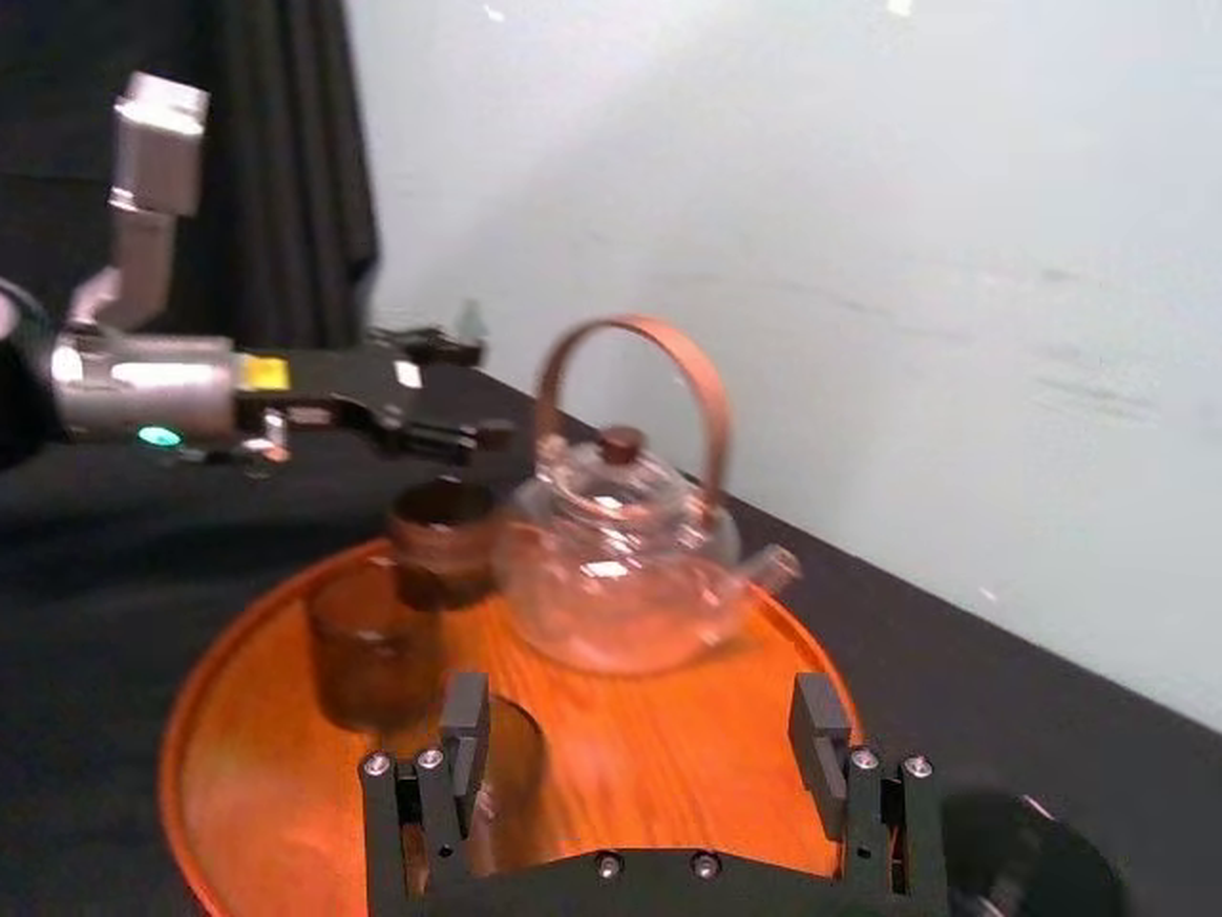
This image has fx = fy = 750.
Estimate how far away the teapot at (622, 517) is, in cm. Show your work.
True size ≈ 18.8 cm
Edges: (551, 348), (683, 661)
Size in the image = √((683 − 551)² + (661 − 348)²) = 340 px
Depth = focal length × true size / size in the image = 750 × 18.8 / 340 = 41.5 cm
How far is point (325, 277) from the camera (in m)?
1.025
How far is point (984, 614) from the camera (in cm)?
50.7
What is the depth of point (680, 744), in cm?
36.9
